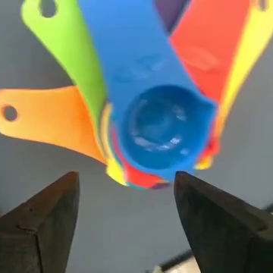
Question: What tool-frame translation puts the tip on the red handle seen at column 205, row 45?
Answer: right: 4.4 cm, up: 5.8 cm, forward: 4.5 cm

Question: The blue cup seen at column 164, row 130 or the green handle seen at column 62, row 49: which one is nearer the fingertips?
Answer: the blue cup

